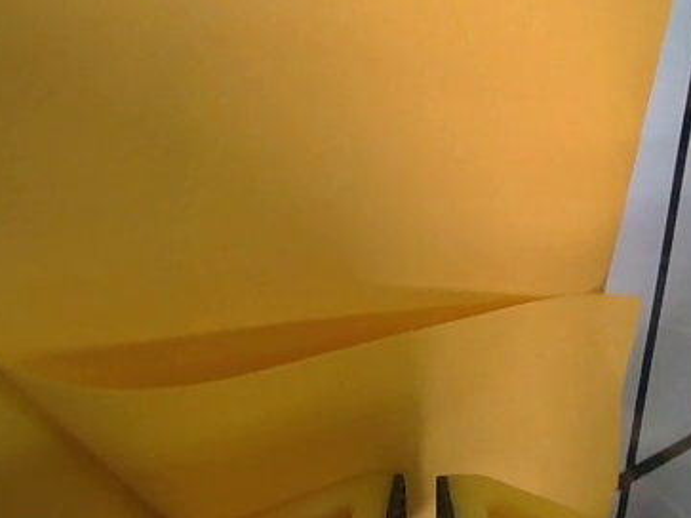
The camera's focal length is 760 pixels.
<question>Say whether the surface at (x=244, y=193) sits closer to the lens than the surface at (x=438, y=362) does. Return JSON.</question>
<answer>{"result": true}</answer>
<question>what depth is the surface at (x=535, y=412) at
I need it in mm. Return JSON.</question>
<answer>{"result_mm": 112}</answer>
<question>Please report the distance between the lens and the surface at (x=109, y=303). I need it in mm. Return JSON.</question>
<answer>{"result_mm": 67}</answer>
<question>distance from camera to the surface at (x=221, y=364) in mm? Return JSON.</question>
<answer>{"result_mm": 76}</answer>
